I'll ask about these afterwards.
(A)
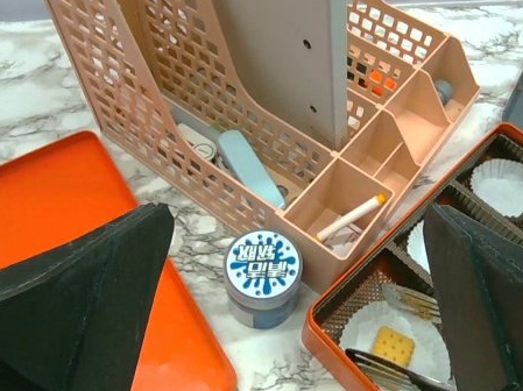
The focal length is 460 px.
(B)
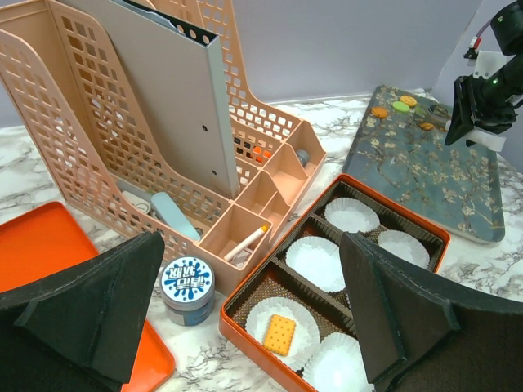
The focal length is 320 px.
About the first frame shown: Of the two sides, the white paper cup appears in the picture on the right.
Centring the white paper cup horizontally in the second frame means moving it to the left.
